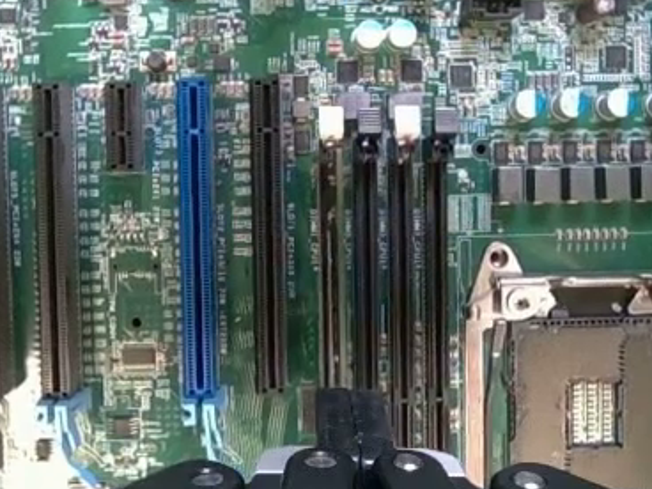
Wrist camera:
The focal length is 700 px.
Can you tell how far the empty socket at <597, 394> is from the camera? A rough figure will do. Somewhere near 214 mm.
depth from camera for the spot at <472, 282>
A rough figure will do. Somewhere near 211 mm.
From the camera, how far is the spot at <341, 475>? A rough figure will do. Approximately 109 mm.
